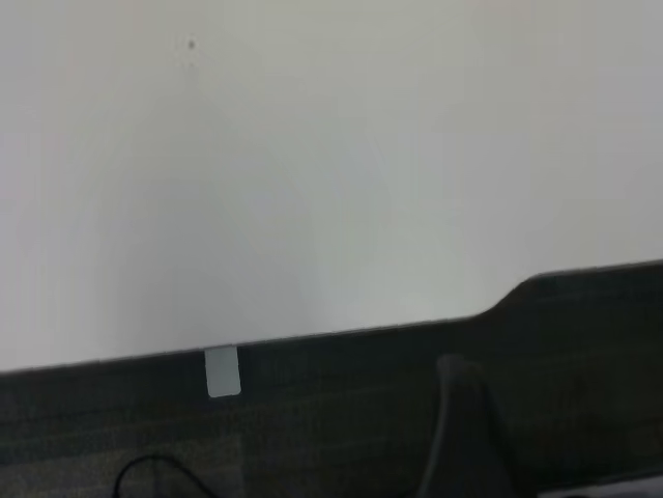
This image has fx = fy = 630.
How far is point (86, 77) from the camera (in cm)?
49.1
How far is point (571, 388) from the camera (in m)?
1.273
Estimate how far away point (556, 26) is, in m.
0.518
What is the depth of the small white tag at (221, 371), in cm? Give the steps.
Physical size ≈ 5.9 cm
Opposite edges: (206, 373), (238, 370)
Size in the image = √((238 − 206)² + (373 − 370)²) = 32 px
Depth = focal length × physical size / size in the image = 630 × 5.9 / 32 = 116.2 cm
